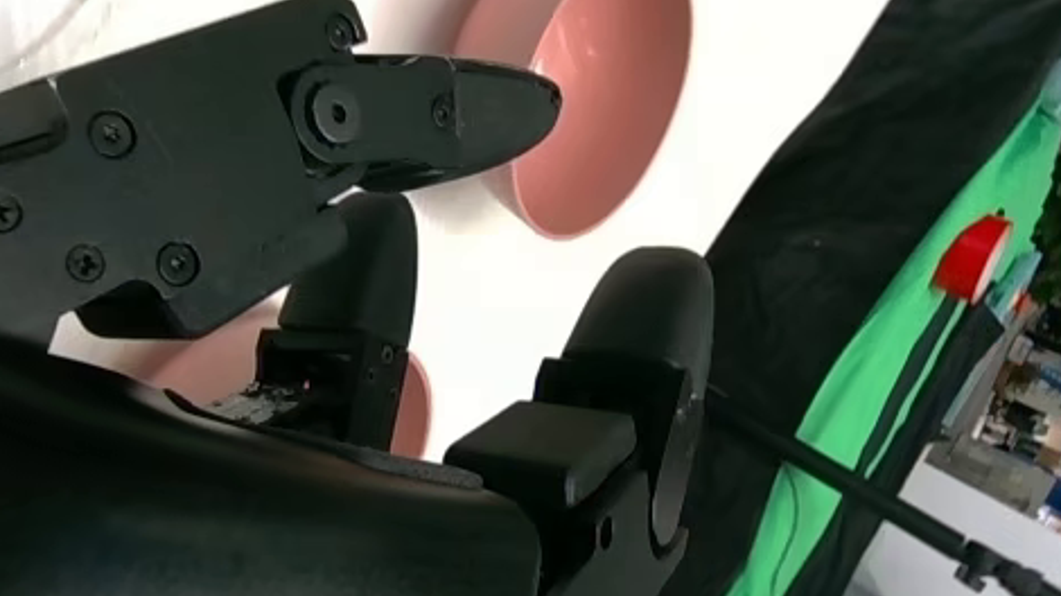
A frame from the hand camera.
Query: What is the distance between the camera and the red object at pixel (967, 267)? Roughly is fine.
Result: 903 mm
